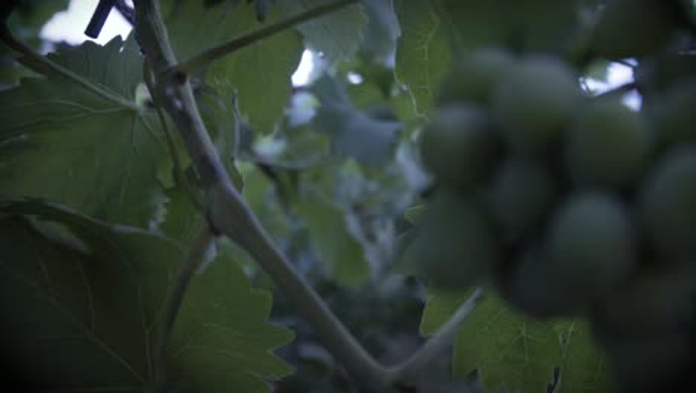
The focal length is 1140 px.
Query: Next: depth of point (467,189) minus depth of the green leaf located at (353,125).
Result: -53.6 cm
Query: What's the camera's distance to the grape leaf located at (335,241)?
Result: 97.4 cm
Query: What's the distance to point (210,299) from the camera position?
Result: 42.5 cm
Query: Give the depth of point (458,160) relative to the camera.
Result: 28.3 cm
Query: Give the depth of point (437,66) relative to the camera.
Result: 43.0 cm
